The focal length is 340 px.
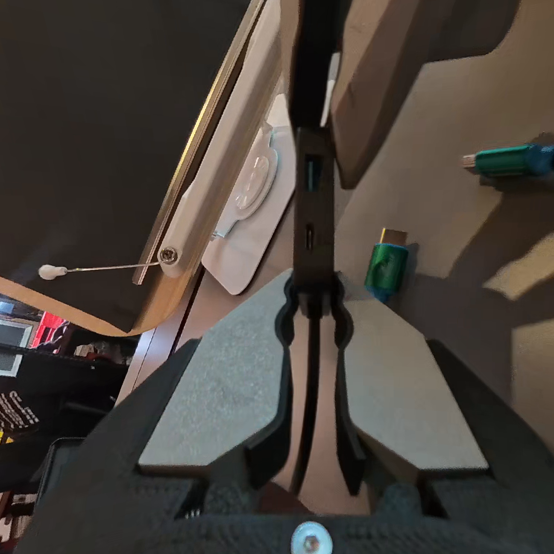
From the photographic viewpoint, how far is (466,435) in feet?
0.21

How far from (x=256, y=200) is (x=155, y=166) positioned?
0.436 feet

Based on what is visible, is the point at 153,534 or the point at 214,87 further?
the point at 214,87

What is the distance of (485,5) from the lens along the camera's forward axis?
0.10 m

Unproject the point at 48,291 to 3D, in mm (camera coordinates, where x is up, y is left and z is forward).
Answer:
(-13, 160, 267)

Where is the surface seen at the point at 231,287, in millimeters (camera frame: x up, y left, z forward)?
(-13, 44, 366)

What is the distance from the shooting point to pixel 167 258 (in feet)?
0.81

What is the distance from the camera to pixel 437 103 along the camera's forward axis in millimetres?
216

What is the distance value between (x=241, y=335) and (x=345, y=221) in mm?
176

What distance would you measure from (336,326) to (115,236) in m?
0.21

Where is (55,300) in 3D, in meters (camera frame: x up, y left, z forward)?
(-0.019, 0.157, 0.268)

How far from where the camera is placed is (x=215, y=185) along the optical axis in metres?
0.25

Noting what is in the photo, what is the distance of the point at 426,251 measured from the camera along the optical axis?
183 millimetres

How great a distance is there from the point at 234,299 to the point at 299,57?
0.852 ft

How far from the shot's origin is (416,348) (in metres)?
0.09

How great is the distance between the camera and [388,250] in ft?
0.61

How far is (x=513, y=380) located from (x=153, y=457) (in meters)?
0.13

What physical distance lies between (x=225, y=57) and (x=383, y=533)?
283 mm

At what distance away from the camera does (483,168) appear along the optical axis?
0.508 ft
